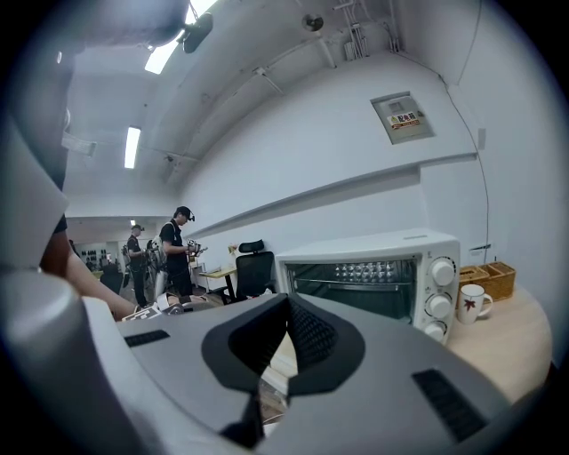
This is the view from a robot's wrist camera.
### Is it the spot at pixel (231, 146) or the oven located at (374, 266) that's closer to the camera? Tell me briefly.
The oven located at (374, 266), by the look of it.

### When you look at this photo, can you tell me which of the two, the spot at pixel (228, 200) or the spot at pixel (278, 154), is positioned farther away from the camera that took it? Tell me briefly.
The spot at pixel (228, 200) is further away.

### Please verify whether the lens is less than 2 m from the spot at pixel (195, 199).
no

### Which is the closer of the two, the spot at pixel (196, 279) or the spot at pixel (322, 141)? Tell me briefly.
It looks like the spot at pixel (322, 141) is nearer.

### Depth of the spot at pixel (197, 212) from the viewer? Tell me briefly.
I'd estimate 2.72 m.

